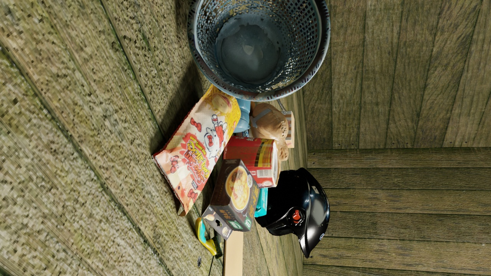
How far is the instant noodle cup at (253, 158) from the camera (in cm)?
81.0
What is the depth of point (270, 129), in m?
0.903
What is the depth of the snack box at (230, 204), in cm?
69.4
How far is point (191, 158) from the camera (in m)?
0.527
